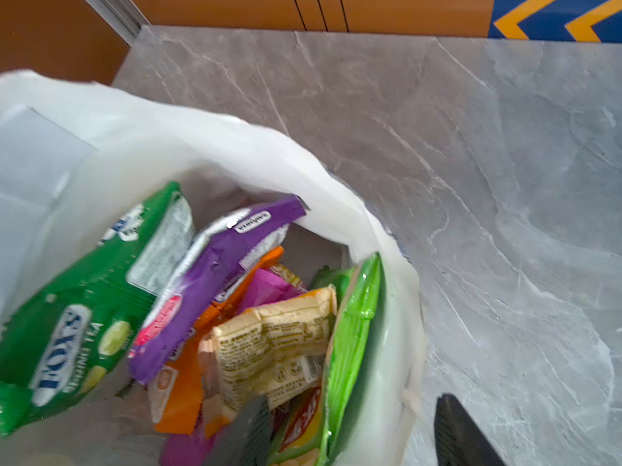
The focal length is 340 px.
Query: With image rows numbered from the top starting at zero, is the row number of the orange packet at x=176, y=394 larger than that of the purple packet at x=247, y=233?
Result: yes
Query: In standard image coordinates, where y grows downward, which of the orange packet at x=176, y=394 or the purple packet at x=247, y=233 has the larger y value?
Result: the orange packet
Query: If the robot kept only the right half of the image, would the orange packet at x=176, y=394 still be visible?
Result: no
